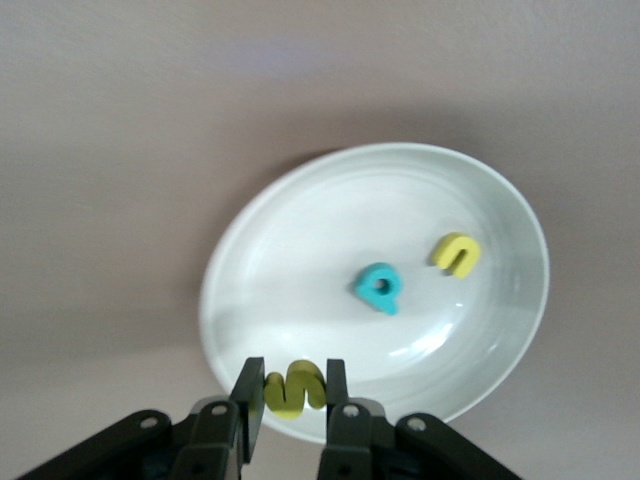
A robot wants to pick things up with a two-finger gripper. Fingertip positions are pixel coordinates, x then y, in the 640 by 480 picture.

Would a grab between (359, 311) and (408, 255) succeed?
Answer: Yes

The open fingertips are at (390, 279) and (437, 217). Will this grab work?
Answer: No

